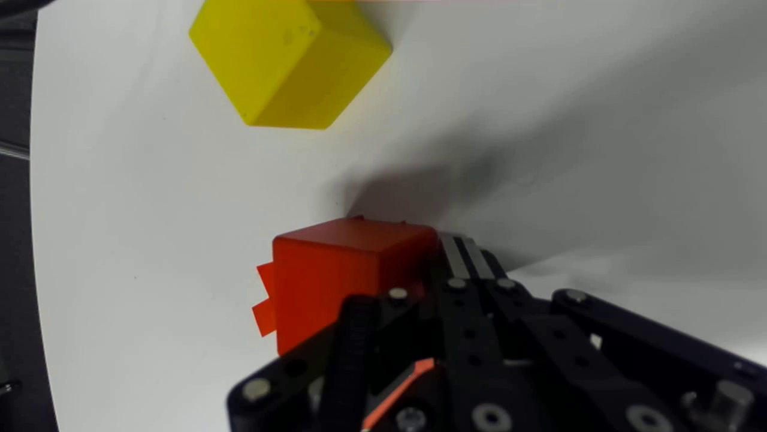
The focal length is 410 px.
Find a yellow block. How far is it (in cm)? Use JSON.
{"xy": [294, 53], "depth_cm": 13.9}
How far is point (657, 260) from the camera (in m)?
0.137
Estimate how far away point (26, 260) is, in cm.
221.9
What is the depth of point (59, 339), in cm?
39.5
